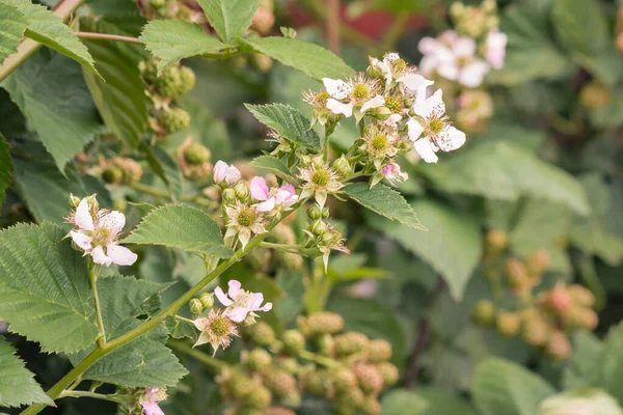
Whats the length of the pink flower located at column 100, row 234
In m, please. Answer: roughly 0.024 metres
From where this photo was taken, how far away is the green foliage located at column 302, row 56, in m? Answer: roughly 0.447 metres
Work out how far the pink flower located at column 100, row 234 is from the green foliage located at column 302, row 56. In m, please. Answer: roughly 0.098 metres
